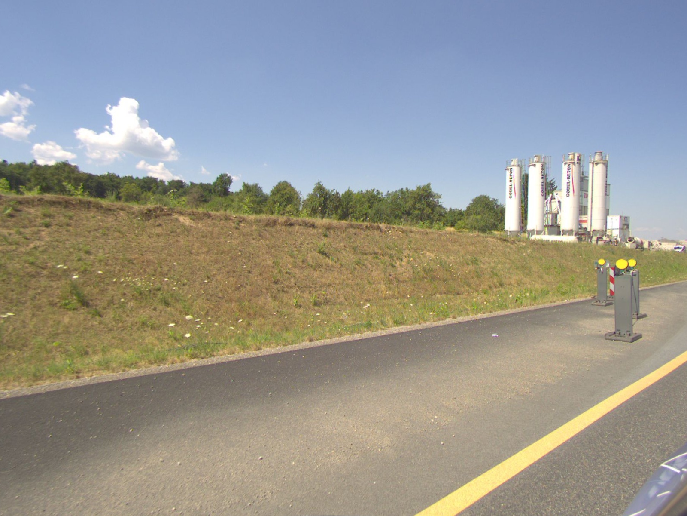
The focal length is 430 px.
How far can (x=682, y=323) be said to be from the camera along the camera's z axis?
980 cm

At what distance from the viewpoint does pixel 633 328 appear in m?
9.05

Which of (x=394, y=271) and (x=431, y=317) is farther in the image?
(x=394, y=271)

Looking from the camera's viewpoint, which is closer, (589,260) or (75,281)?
(75,281)

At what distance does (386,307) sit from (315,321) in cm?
308

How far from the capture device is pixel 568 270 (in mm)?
26102

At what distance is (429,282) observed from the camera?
16642 millimetres

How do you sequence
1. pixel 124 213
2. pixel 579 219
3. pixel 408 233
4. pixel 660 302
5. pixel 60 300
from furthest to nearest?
pixel 579 219
pixel 408 233
pixel 660 302
pixel 124 213
pixel 60 300

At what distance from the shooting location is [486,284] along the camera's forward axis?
18.6 meters

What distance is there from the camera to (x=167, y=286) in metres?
10.2

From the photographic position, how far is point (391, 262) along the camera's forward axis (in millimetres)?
16651

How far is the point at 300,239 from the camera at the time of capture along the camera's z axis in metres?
15.1

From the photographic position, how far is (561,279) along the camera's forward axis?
23851 millimetres

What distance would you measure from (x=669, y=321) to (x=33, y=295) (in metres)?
13.8

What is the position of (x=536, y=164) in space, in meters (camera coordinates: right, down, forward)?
(35.13, -16.32, 78.58)

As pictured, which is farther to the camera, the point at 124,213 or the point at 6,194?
the point at 124,213

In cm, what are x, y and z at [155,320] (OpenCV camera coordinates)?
(-401, 129, 899)

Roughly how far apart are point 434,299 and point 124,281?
31.3ft

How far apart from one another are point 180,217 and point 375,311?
21.5 feet

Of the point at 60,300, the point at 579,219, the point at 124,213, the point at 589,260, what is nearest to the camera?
the point at 60,300

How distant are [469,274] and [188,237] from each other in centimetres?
1207

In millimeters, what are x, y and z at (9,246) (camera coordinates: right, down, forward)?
(-7352, -252, 9183)

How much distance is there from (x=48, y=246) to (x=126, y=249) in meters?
1.68
